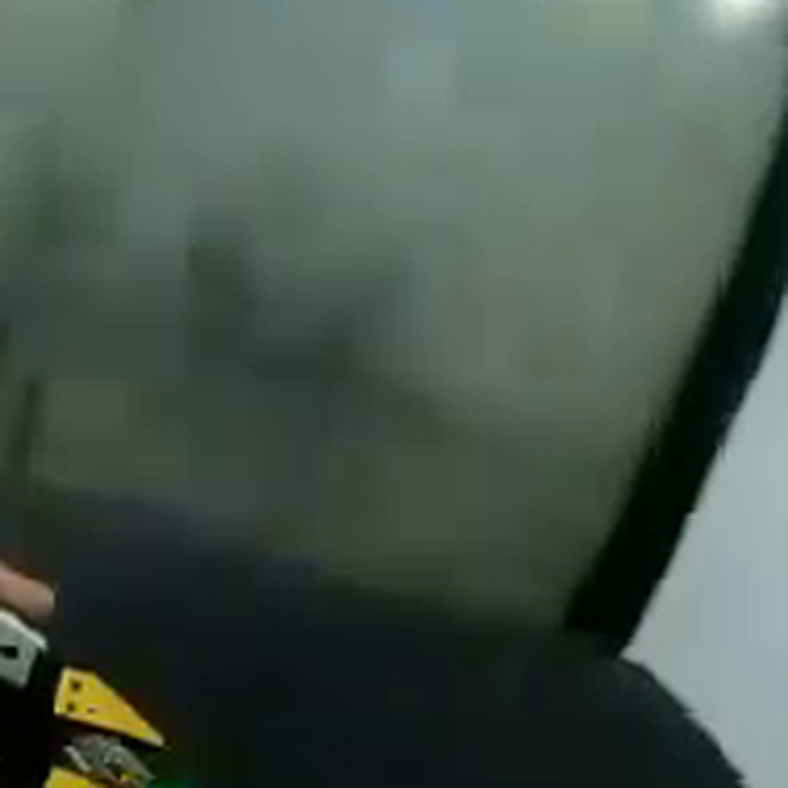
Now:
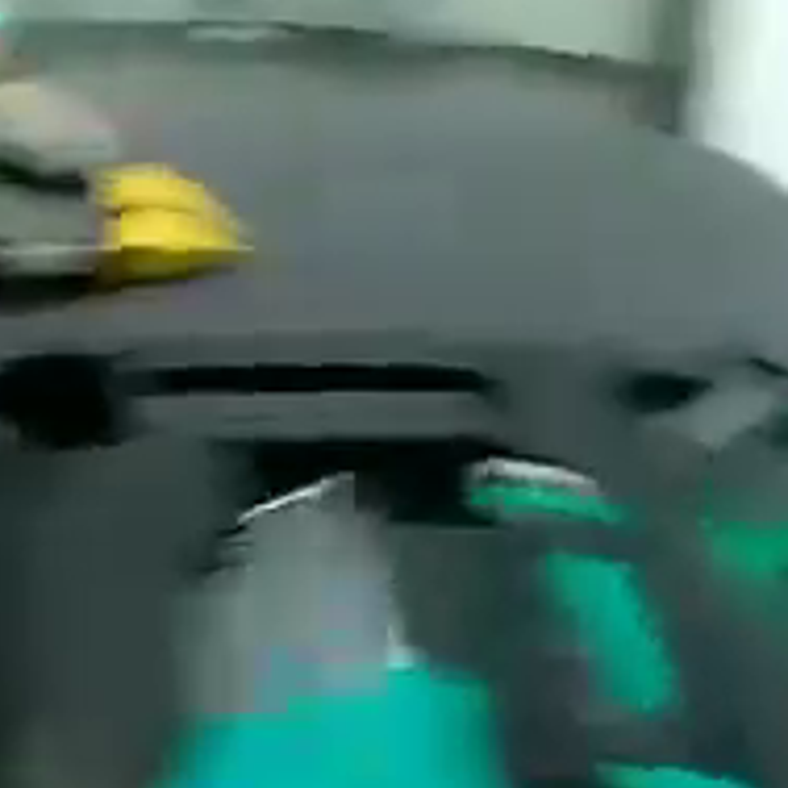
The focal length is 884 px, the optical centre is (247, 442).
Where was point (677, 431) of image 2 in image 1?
out of view
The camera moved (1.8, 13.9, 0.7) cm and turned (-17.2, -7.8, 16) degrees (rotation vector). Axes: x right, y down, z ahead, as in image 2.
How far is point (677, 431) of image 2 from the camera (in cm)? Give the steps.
In image 1: out of view, so can't triangulate
Depth ≈ 24.4 cm
